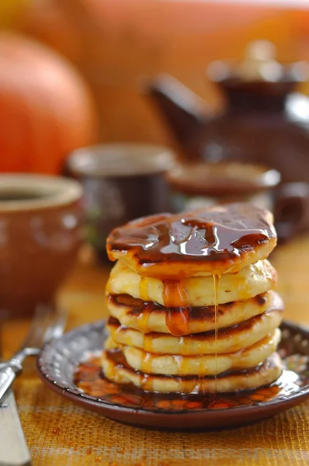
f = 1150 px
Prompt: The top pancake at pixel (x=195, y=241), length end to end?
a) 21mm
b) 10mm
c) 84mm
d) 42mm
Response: c

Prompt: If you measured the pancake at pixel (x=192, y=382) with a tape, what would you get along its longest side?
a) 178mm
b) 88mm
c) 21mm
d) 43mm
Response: b

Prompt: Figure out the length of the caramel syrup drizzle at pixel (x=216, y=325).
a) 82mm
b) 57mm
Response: b

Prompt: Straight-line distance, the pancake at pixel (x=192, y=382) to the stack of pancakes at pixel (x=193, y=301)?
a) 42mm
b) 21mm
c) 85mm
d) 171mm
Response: a

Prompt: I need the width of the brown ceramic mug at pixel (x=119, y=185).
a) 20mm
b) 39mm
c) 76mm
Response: c

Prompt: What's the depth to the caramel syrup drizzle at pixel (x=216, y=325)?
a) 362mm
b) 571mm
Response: b

